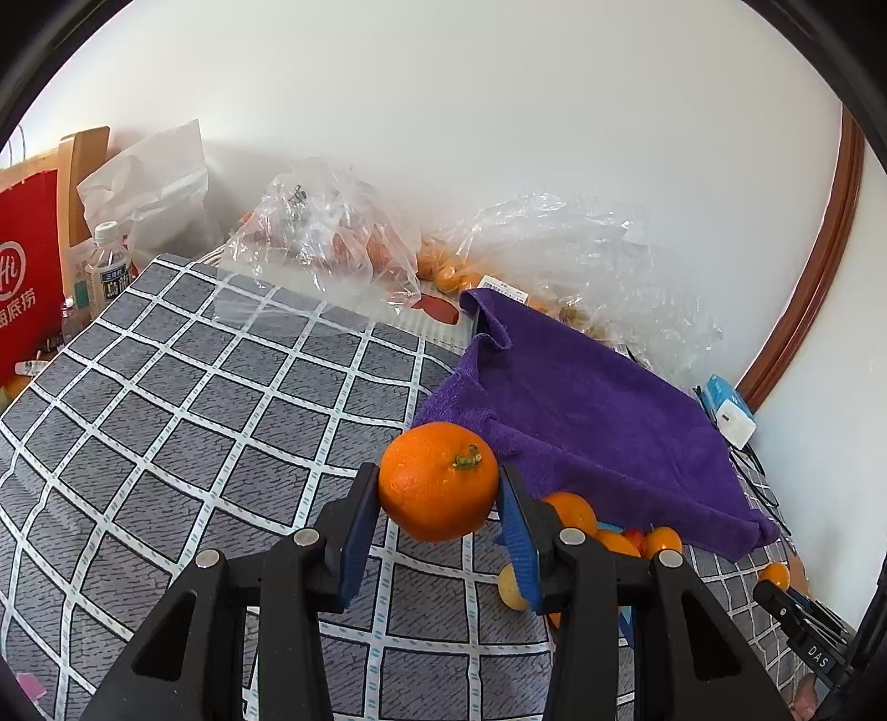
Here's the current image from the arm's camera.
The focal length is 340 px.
To grasp the large orange seen at (438,474), what opening width is needed? Reply in plain English.
Probably around 3.9 cm.
Can you tell how far the grey checked cloth seen at (177,431) is from the camera? Reply in plain English.
13.7 cm, roughly.
Depth to the purple towel seen at (583,421), please. Reply in plain English.
The camera is 27.4 cm from the purple towel seen at (583,421).
What is the depth value of the large orange seen at (438,474)? Reply in plain English.
Approximately 10.1 cm.
